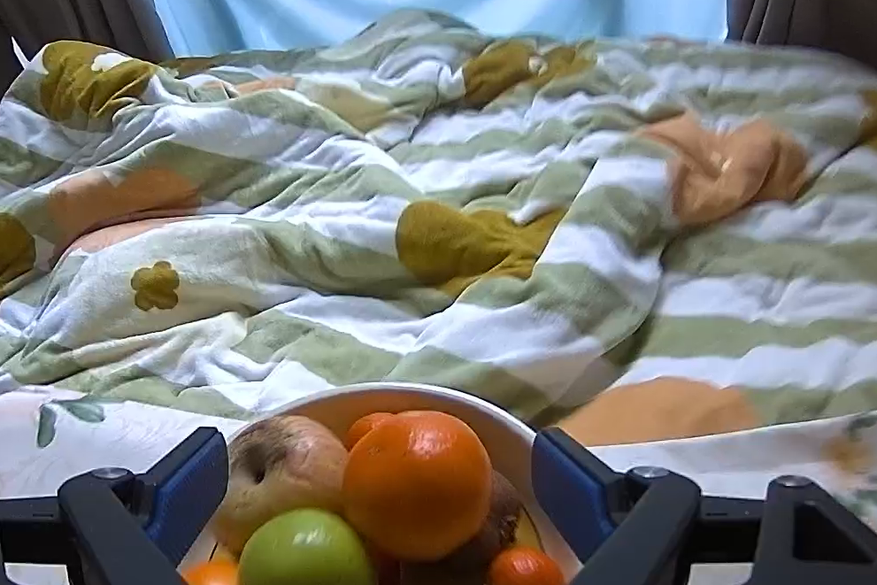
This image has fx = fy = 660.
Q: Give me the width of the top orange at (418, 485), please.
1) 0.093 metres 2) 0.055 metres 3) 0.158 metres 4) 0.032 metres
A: 2
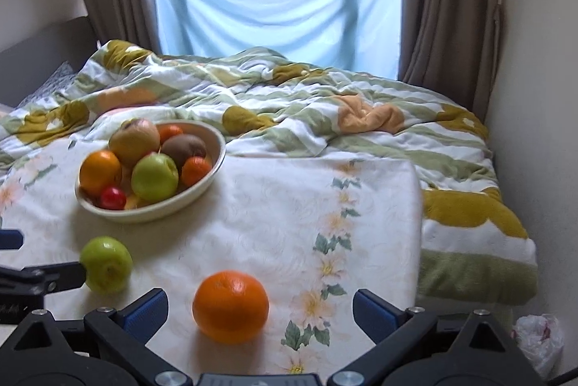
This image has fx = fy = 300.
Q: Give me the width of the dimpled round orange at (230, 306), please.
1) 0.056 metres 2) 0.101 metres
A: 1
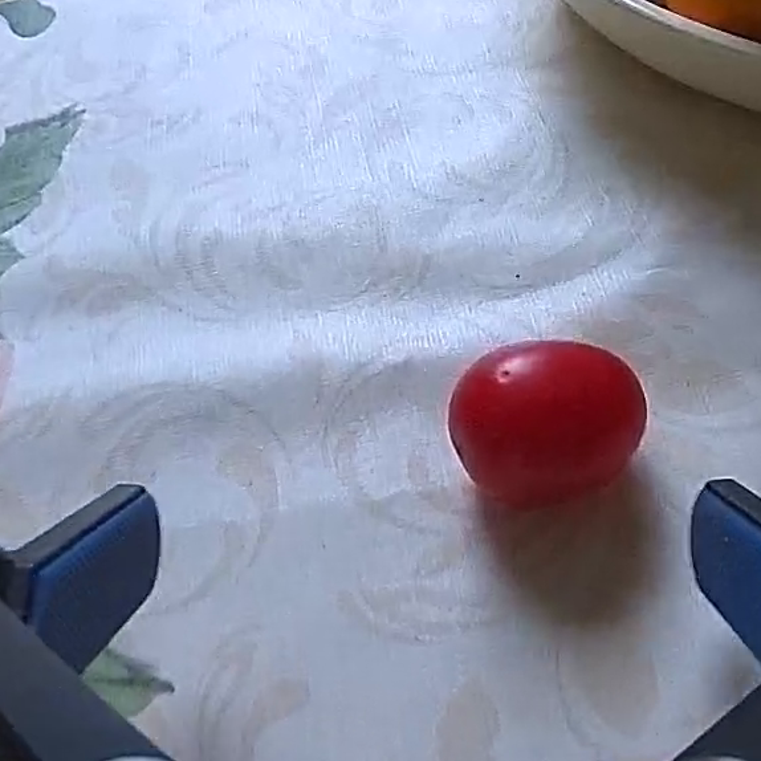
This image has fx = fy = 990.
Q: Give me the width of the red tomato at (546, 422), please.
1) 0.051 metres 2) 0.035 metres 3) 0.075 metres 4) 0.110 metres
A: 2
